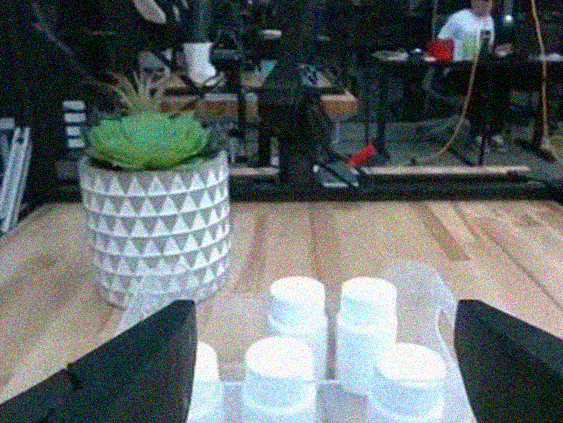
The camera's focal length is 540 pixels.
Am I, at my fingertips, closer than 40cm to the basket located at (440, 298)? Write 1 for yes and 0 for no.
1
